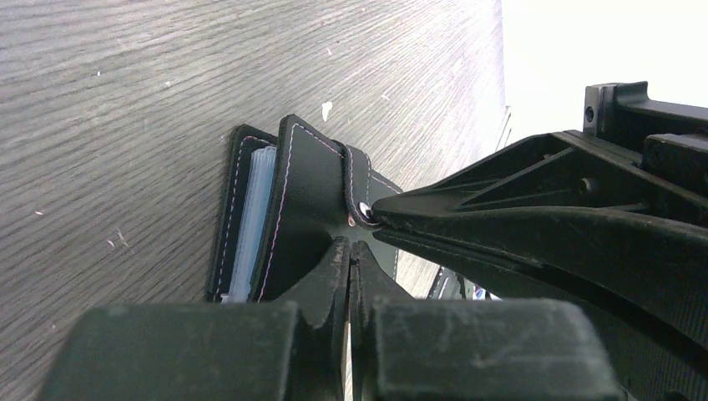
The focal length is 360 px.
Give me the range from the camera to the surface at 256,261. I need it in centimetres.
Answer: 11.1 centimetres
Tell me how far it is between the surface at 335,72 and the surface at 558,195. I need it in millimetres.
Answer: 112 millimetres
